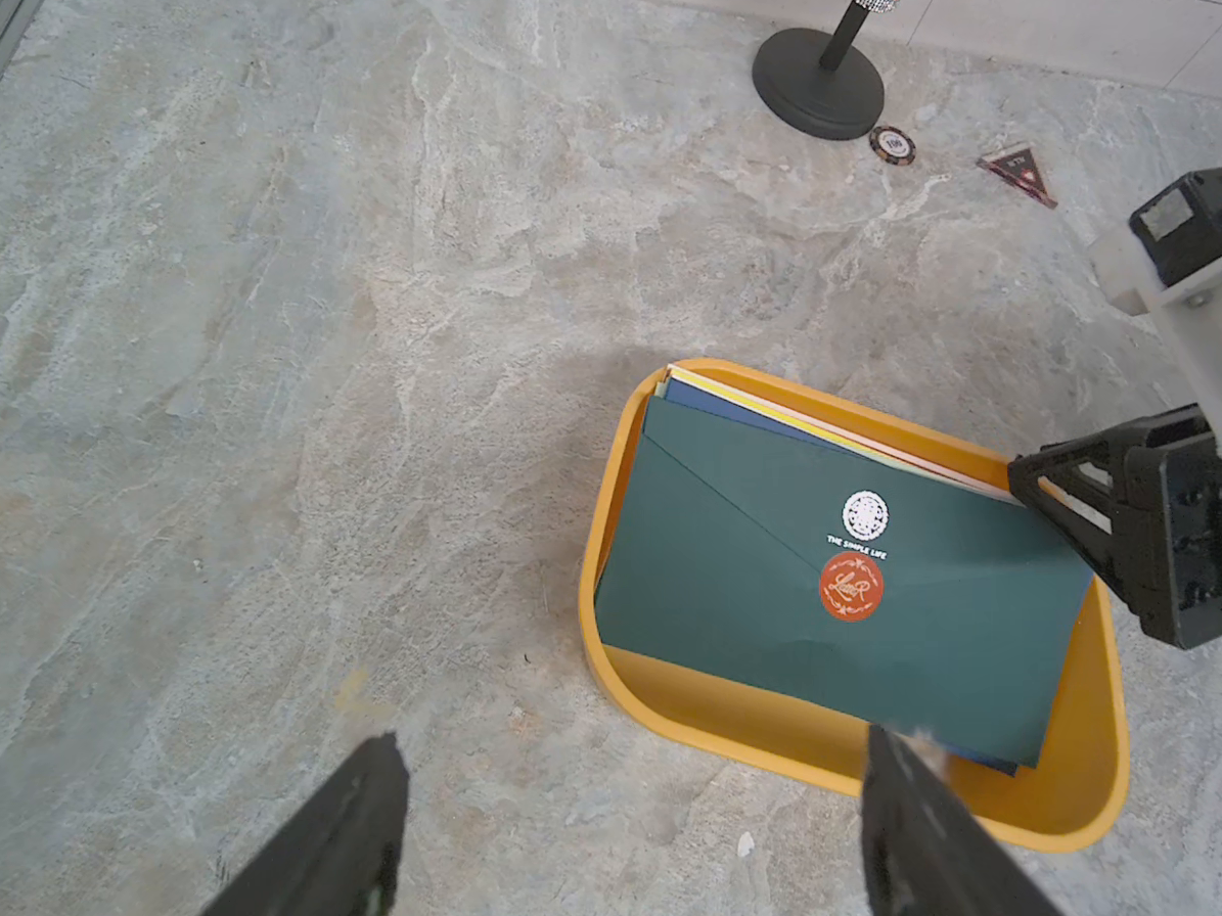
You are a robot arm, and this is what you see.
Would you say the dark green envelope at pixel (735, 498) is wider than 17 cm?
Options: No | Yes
No
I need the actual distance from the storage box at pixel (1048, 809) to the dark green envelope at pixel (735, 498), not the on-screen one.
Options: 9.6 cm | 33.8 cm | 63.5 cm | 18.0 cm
18.0 cm
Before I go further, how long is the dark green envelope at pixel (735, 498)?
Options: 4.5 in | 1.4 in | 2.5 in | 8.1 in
8.1 in
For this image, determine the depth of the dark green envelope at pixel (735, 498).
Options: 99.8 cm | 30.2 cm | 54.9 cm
30.2 cm
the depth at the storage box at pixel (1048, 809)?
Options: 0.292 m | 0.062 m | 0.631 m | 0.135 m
0.292 m
